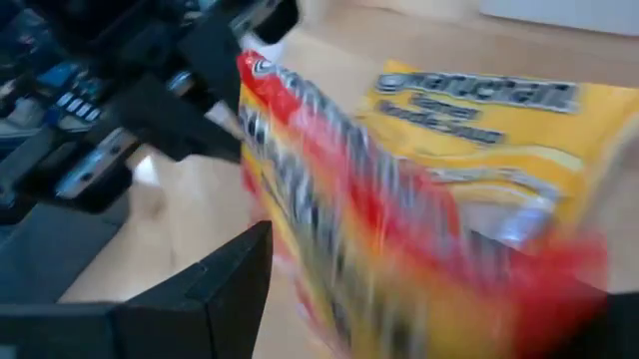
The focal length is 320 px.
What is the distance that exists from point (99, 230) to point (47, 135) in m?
0.267

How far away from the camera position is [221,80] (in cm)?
15.6

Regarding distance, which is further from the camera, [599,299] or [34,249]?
[34,249]

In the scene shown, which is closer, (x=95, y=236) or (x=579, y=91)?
(x=579, y=91)

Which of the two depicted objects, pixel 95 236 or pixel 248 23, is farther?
pixel 95 236

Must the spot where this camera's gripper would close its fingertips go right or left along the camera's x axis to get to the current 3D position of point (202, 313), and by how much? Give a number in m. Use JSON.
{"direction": "left", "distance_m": 0.031}

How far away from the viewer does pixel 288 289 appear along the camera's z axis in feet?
0.644

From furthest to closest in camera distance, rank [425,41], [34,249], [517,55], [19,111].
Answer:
1. [34,249]
2. [425,41]
3. [517,55]
4. [19,111]

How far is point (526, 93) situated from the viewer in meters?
0.134

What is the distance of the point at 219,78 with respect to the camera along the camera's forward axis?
156mm

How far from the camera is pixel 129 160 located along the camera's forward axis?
0.606 feet

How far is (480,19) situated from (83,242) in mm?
443

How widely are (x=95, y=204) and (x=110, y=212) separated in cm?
22.8

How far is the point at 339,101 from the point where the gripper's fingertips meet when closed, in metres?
0.169

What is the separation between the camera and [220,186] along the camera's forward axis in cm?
30.1

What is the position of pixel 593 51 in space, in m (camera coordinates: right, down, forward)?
(0.134, -0.062, 0.157)

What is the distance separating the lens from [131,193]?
42.1 cm

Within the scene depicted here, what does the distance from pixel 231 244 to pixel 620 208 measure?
0.463ft

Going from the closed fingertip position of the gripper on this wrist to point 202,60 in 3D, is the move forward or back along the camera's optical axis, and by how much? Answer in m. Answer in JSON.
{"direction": "forward", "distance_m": 0.046}

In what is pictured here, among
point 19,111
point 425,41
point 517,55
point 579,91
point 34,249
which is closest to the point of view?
point 579,91

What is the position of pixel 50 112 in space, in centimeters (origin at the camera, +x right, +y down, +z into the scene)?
(-12.5, -3.1, 15.1)

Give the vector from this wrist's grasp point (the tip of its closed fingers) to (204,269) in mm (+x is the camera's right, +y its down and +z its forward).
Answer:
(-35, 1, -38)

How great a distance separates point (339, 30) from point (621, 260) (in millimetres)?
277

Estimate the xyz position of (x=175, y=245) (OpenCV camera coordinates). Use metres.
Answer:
(-0.131, 0.061, 0.298)

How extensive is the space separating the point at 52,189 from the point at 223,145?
0.086 m

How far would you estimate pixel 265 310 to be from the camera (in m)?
0.198

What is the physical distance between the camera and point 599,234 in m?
0.121
